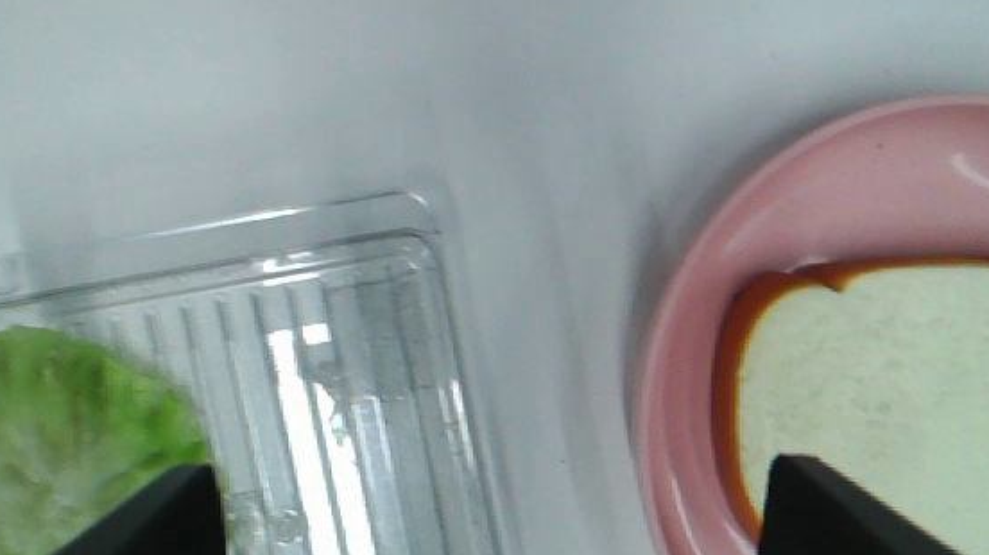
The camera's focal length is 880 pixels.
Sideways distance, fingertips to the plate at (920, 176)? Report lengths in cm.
14 centimeters right
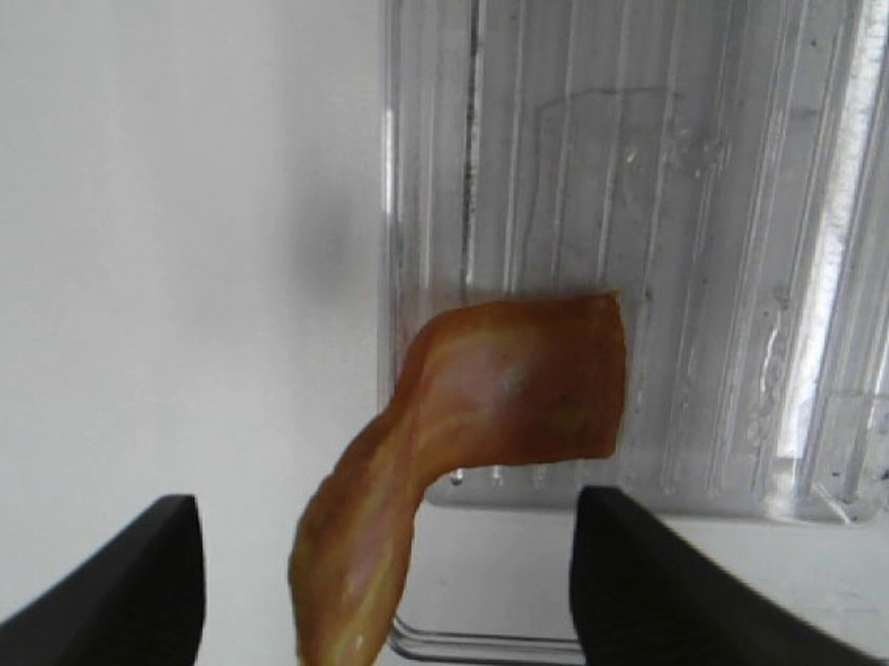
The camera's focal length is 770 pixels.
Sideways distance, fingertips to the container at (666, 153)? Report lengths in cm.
6 centimeters right
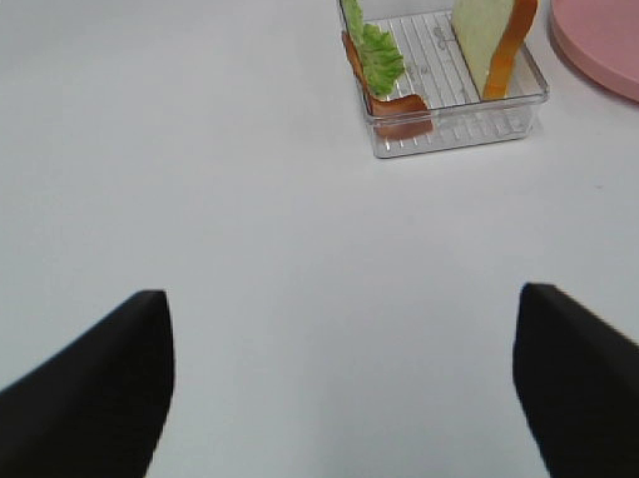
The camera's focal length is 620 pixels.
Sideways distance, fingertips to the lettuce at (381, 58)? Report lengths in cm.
4 centimeters right
